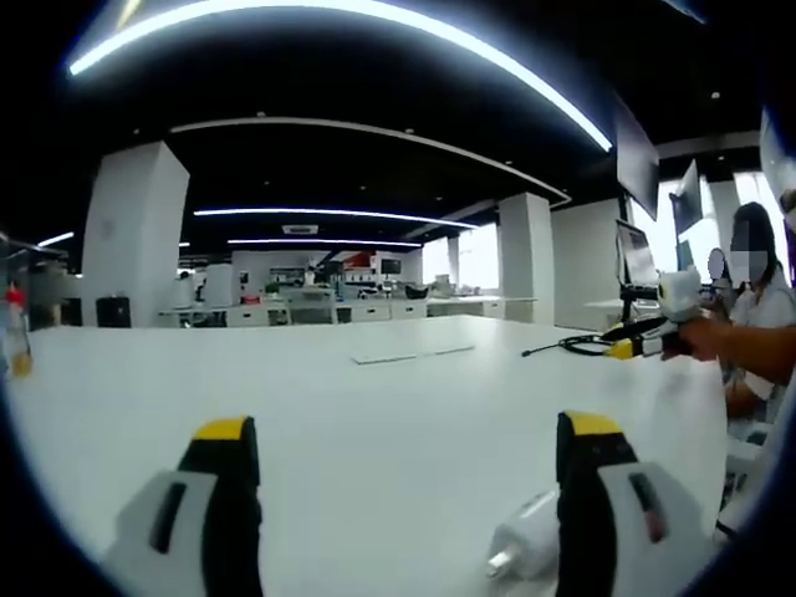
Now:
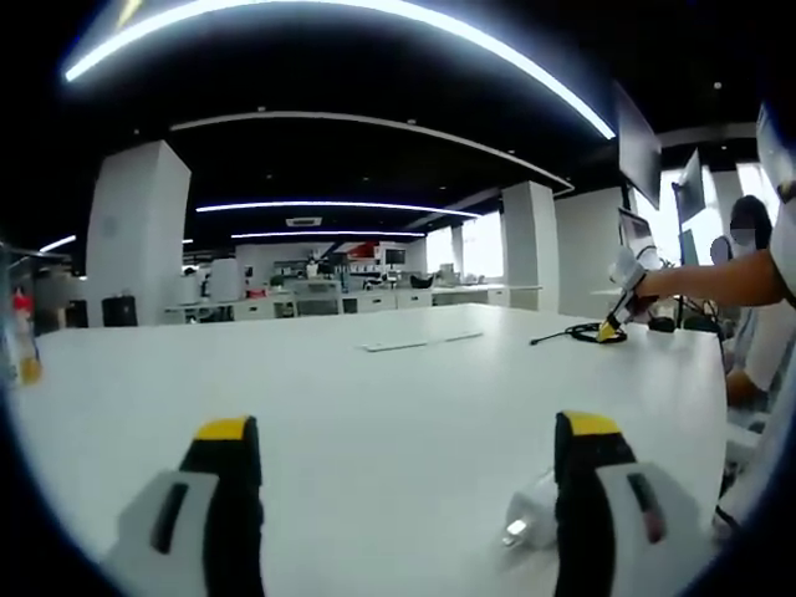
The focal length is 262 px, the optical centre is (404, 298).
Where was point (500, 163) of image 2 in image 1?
[497, 174]
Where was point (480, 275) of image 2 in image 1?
[476, 286]
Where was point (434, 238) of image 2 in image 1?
[430, 248]
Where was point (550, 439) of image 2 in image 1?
[541, 460]
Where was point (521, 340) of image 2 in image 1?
[516, 352]
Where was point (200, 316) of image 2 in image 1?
[194, 321]
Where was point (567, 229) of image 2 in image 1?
[564, 241]
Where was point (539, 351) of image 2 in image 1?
[532, 362]
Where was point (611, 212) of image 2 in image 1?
[608, 223]
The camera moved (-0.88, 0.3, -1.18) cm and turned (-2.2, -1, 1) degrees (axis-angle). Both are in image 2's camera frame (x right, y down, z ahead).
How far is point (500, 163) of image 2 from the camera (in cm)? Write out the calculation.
In image 1: (497, 174)
Lens distortion: too large to triangulate
Depth: about 379.4 cm
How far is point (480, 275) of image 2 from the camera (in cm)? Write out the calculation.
In image 1: (476, 286)
Lens distortion: small
Corrected for the turn = (476, 286) rotated by (2.2, 1, -1) degrees = (481, 275)
Parallax in x = 481 - 480 = 1 px, too small to triangulate
Depth: about 627.7 cm
